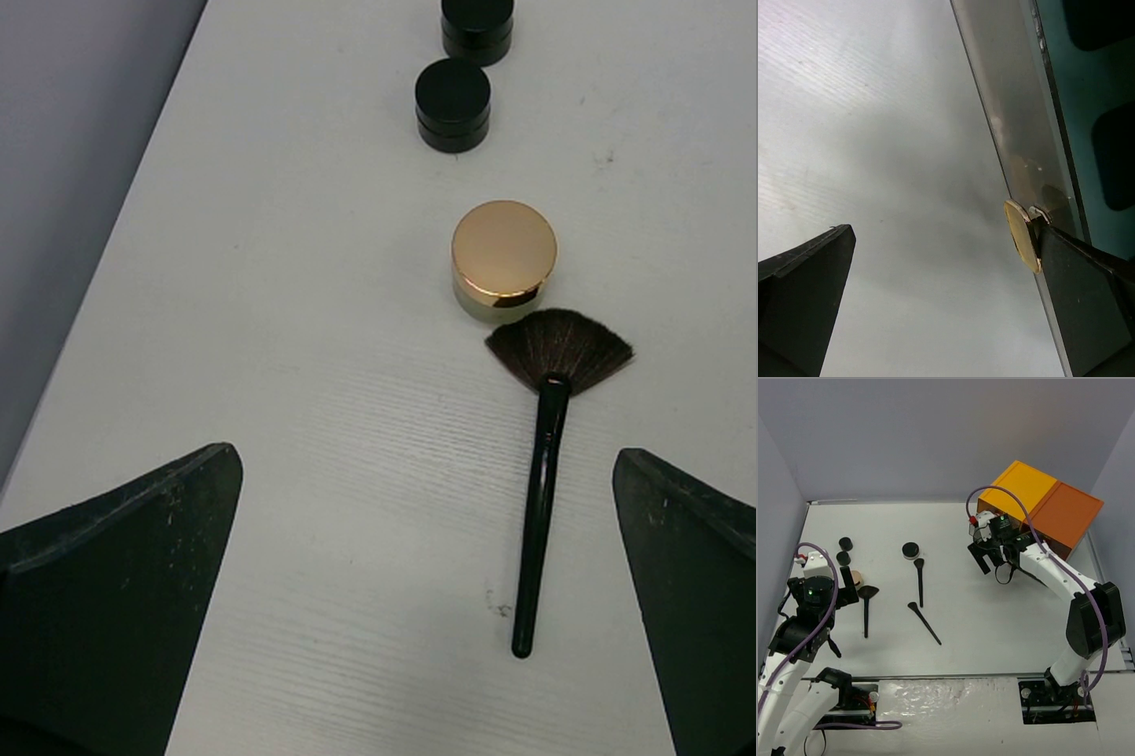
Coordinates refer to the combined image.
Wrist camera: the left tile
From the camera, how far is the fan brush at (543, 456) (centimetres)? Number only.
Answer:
34.1
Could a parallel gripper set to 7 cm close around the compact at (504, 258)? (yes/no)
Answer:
Yes.
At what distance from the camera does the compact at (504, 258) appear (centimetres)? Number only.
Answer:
32.8
